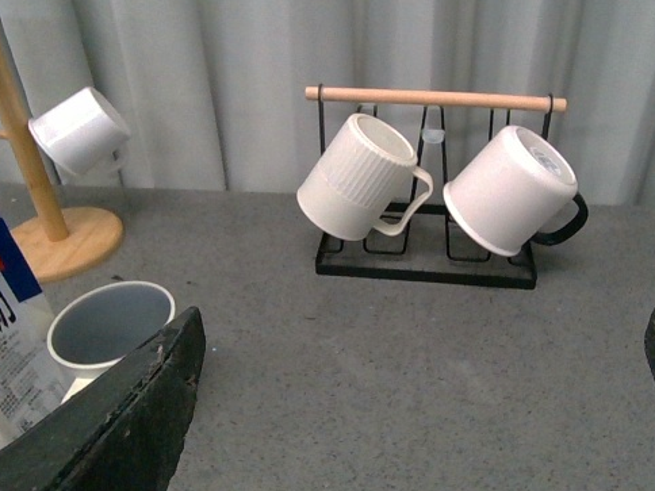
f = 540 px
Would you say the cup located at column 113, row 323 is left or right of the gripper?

left

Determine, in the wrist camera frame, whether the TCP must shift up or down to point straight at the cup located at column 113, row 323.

down

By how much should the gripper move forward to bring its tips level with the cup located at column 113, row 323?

22.2 centimeters

